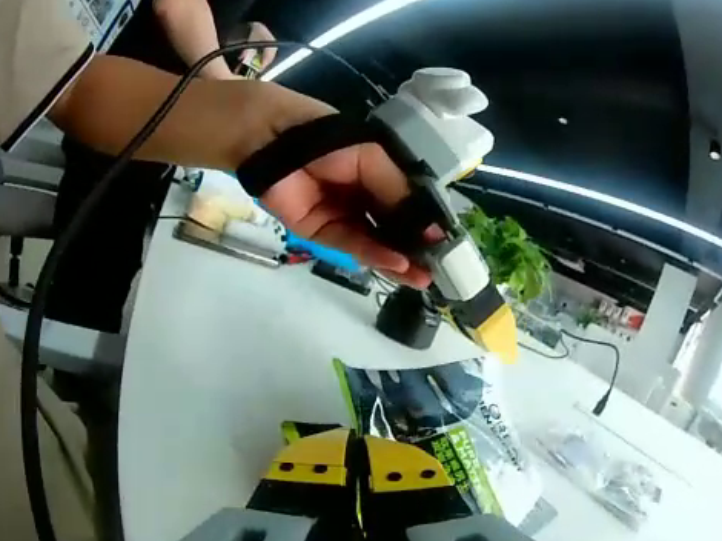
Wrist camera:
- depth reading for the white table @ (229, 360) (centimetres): 20
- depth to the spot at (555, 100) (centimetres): 232
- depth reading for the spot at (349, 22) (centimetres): 243
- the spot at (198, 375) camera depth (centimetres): 17
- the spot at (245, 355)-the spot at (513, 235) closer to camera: spot at (245, 355)
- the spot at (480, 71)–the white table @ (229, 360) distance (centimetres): 334
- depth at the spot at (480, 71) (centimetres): 258
